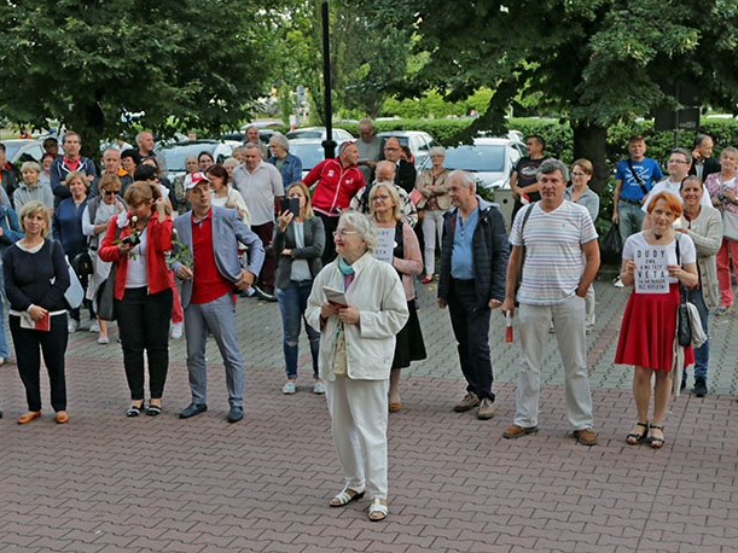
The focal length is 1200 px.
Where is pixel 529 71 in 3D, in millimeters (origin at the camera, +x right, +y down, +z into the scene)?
(2315, -2950, 17324)

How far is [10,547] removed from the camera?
7.12m

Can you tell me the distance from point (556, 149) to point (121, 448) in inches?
670

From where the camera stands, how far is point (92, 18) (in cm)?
1920

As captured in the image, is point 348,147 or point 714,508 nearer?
point 714,508

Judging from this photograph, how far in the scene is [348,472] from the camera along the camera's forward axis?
769 cm

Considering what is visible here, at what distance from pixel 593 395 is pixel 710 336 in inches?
112

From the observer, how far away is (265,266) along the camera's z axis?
1495 cm

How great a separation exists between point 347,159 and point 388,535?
24.8 ft

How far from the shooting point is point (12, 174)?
16178 millimetres

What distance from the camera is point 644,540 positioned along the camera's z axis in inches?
273

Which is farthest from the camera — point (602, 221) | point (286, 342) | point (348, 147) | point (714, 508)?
point (602, 221)

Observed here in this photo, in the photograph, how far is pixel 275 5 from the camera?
21599 millimetres

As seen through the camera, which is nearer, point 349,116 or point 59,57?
point 59,57

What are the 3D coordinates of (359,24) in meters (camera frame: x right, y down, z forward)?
(-0.27, -7.03, 33.54)

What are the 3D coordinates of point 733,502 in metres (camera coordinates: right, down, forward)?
(2.29, 1.42, 7.56)

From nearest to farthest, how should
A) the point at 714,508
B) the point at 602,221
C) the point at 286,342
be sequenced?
the point at 714,508 → the point at 286,342 → the point at 602,221

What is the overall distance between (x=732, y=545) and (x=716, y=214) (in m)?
4.10

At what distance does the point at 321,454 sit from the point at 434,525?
1.78 meters

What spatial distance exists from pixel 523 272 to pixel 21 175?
27.0ft

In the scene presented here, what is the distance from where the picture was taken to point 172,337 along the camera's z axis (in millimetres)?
13376

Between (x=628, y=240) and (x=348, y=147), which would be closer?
(x=628, y=240)

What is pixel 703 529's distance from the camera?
710 centimetres
